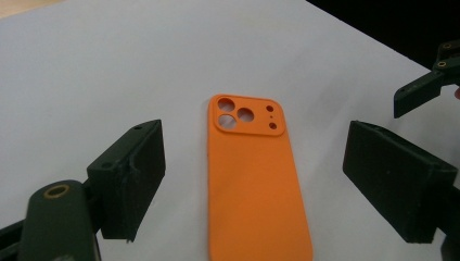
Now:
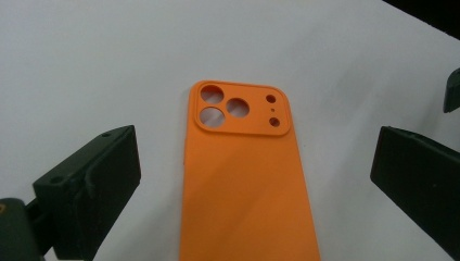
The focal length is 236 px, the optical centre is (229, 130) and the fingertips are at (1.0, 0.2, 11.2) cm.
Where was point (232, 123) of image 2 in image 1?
[242, 126]
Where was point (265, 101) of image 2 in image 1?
[265, 110]
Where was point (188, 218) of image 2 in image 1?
[213, 194]
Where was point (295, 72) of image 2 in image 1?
[288, 88]
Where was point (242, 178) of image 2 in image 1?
[250, 166]
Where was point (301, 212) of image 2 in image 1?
[293, 193]
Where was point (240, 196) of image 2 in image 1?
[249, 179]
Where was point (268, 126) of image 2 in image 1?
[268, 129]
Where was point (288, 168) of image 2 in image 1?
[283, 159]
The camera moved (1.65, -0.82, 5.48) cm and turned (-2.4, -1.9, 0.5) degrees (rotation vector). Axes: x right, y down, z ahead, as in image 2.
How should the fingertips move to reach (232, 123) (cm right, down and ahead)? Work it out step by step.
In image 1: (242, 126)
Lens distortion: small
With the camera's turn undone = (242, 126) rotated by (2.4, 1.9, -0.5) degrees = (250, 116)
Shift in x = 250 − 232 = 18 px
Pixels from centre = 250 − 229 = 21 px
Depth = (focal length × move right − pixels from centre × move ahead) ÷ shift = (236 × 1.65 − 21 × 5.48) ÷ 18 = (389.4 − 115.08) ÷ 18 = 274.32 ÷ 18 = 15.2 cm
Right of the camera = (x − centre x) × depth ÷ focal length = (232 − 229) × 15.2 ÷ 236 = 0.2 cm
Down from the camera = (y − centre y) × depth ÷ focal length = (123 − 130) × 15.2 ÷ 236 = -0.5 cm
From the fingertips = (right, down, depth) − fingertips = (0.2, -0.5, 15.2) − (1.0, 0.2, 11.2) = (-0.8, -0.7, 4.0) cm
Would the fingertips close on that exact spot? no
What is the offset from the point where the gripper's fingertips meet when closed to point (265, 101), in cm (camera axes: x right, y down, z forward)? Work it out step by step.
In image 1: (265, 110)
Lens distortion: small
With the camera's turn undone = (265, 110) rotated by (2.4, 1.9, -0.5) degrees = (273, 100)
Shift in x = 273 − 265 = 8 px, too small to triangulate
Estimated depth ≈ 17.5 cm
Right of the camera = (x − centre x) × depth ÷ focal length = (265 − 229) × 17.5 ÷ 236 = 2.7 cm
Down from the camera = (y − centre y) × depth ÷ focal length = (101 − 130) × 17.5 ÷ 236 = -2.2 cm
From the fingertips = (right, down, depth) − fingertips = (2.7, -2.2, 17.5) − (1.0, 0.2, 11.2) = (1.7, -2.4, 6.3) cm
Would the fingertips close on that exact spot? no
